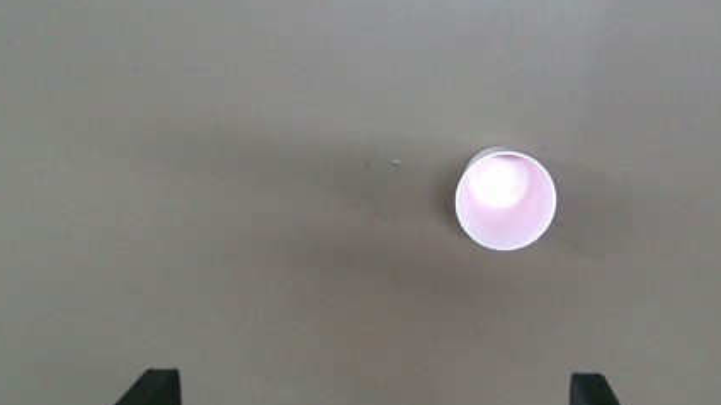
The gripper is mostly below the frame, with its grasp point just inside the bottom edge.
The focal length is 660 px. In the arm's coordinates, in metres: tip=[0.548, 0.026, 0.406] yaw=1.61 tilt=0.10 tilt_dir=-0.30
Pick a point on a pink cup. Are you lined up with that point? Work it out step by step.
Pink cup: pixel (507, 199)
Spot straight below the gripper: (425, 120)
Offset right in the picture ≈ 0.071 m
Offset up in the picture ≈ -0.071 m
Picture right, in the arm's axes = (cos(yaw), sin(yaw)) = (cos(1.61), sin(1.61)) = (-0.039, 0.999)
Picture up, in the arm's axes = (-sin(yaw), cos(yaw)) = (-0.999, -0.039)
Move = offset right · picture right + offset up · picture up = 0.071 · (-0.039, 0.999) + (-0.071) · (-0.999, -0.039) = (0.068, 0.074) m
Goal = tip + move = (0.548, 0.026) + (0.068, 0.074) = (0.616, 0.100) m
Length of the move = √(0.068² + 0.074²) = 0.100 m
Lined up (within 0.02 m)? 0.100 ≥ 0.02, so no
